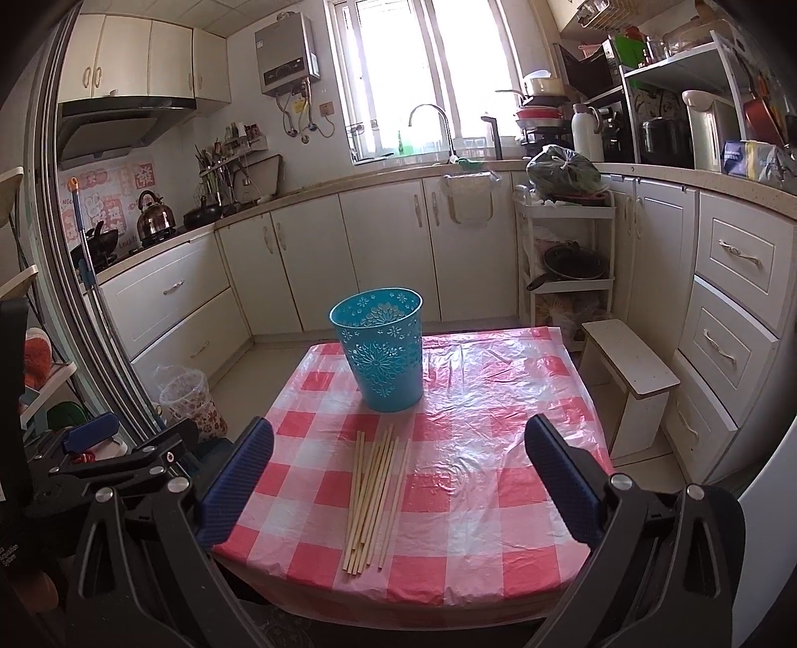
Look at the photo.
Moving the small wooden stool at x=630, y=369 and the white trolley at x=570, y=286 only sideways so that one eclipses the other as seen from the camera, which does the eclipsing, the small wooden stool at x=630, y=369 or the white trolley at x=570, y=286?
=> the small wooden stool
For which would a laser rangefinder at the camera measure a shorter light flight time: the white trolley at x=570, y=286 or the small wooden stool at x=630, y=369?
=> the small wooden stool
